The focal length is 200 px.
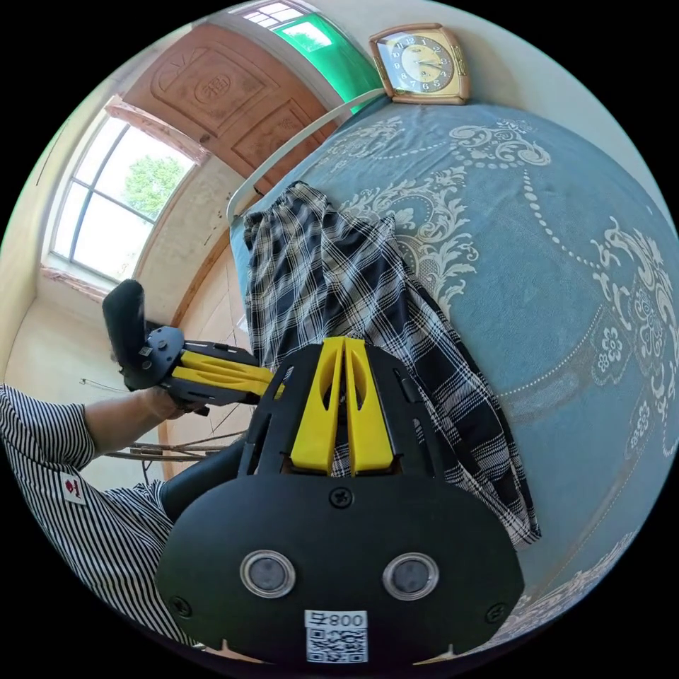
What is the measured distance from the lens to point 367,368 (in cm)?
9.4

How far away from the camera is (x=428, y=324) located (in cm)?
16.2

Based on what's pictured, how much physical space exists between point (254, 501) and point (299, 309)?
234 mm

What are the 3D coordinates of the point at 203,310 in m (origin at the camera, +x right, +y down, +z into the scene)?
(-1.459, -0.386, 1.797)

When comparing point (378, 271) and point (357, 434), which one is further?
point (378, 271)

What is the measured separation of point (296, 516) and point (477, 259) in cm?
22.7

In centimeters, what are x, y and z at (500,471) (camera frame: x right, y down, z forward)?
(11.6, 9.0, 9.9)

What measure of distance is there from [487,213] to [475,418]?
0.705ft

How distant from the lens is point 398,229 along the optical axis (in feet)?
0.70

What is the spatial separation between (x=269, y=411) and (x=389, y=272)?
0.567 ft

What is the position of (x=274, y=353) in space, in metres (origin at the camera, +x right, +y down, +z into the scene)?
(-0.089, 0.010, 0.255)

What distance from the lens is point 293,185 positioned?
321 millimetres

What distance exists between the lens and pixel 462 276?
0.16 metres

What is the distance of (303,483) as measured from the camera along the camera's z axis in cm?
4.8

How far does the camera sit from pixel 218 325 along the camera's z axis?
1458 millimetres

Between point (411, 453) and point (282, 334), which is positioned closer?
point (411, 453)

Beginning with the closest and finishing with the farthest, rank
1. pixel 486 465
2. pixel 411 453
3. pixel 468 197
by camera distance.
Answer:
pixel 411 453 < pixel 486 465 < pixel 468 197

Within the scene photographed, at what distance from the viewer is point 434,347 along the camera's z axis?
0.15 metres

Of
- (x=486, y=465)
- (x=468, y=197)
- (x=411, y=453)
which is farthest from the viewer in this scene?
(x=468, y=197)

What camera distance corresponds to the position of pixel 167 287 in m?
1.94

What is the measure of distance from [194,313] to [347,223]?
8.210 ft

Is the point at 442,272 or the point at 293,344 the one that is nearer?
the point at 442,272

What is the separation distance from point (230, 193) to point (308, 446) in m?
2.49
